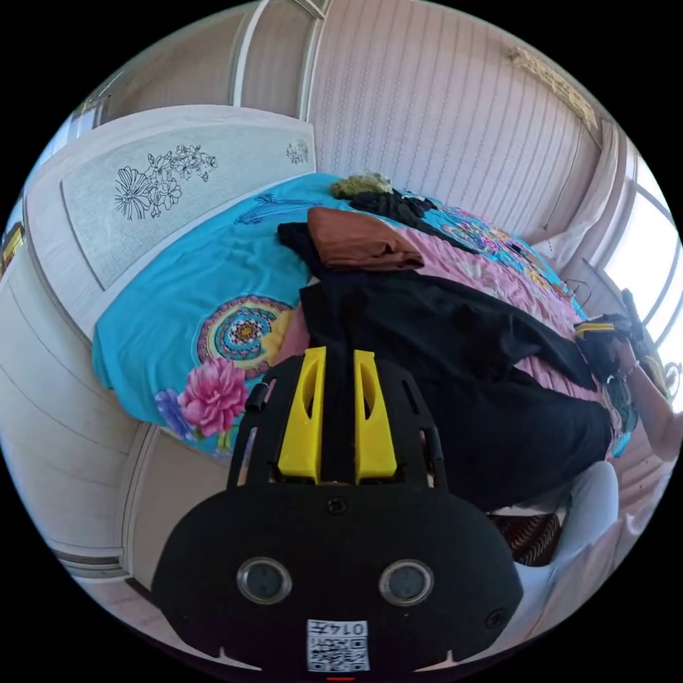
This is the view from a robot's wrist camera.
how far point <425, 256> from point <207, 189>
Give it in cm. 89.5
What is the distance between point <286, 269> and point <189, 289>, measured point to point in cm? 26.5
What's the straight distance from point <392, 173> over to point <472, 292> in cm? 183.2
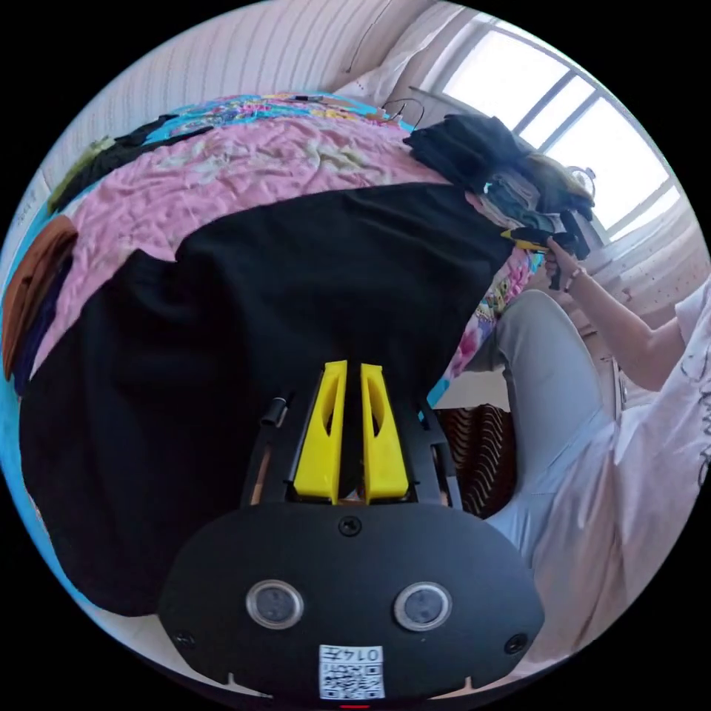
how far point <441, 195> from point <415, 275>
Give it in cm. 34.9
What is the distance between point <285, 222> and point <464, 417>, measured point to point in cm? 46.5
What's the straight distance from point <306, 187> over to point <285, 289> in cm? 25.0
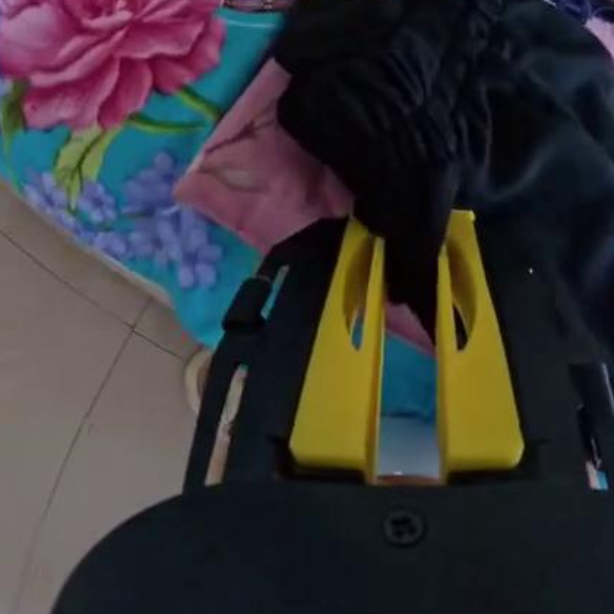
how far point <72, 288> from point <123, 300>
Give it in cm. 10.0
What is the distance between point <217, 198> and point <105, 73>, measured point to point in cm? 9.3
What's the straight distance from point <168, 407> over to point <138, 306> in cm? 19.0
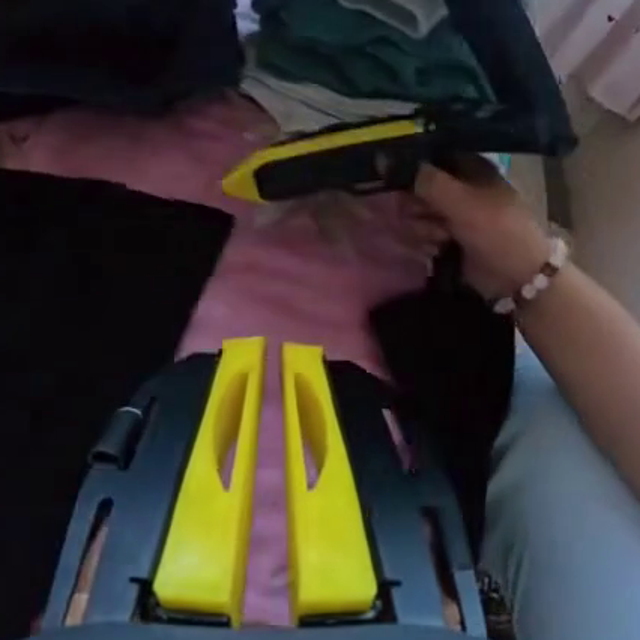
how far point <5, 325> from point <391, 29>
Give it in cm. 41.1
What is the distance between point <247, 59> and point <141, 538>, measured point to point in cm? 43.8
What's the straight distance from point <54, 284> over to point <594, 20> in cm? 159.9
